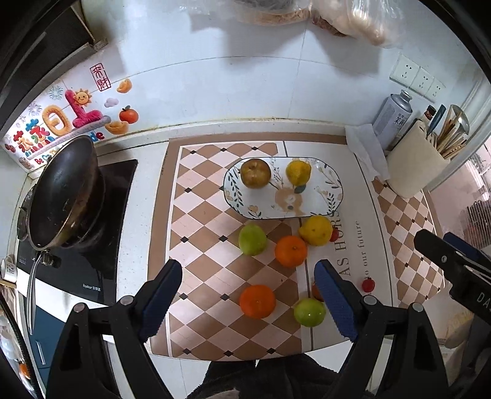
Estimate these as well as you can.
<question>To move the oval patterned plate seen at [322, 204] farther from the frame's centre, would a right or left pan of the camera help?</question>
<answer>left</answer>
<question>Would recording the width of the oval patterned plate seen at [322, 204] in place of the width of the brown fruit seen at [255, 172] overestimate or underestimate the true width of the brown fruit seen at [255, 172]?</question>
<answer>overestimate</answer>
